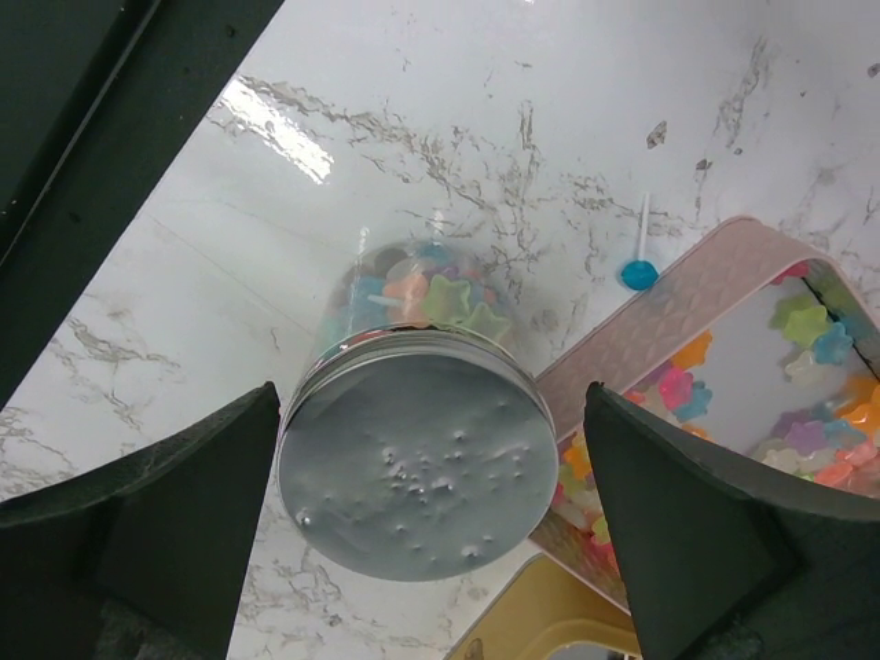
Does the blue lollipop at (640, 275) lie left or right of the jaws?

Right, that's it.

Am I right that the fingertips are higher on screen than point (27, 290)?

No.

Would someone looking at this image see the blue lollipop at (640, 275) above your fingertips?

Yes.

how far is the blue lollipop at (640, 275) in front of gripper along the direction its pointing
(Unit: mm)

Around 92 millimeters to go.

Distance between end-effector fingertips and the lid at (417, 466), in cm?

Distance is 2.4 centimeters.

